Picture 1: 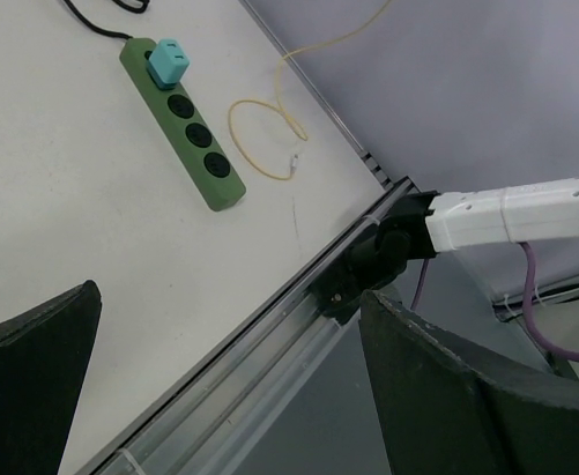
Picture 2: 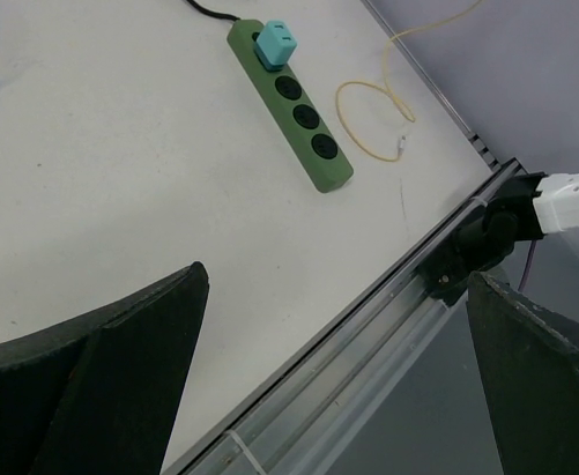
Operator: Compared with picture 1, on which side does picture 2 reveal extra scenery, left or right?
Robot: left
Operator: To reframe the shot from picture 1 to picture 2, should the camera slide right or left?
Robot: left
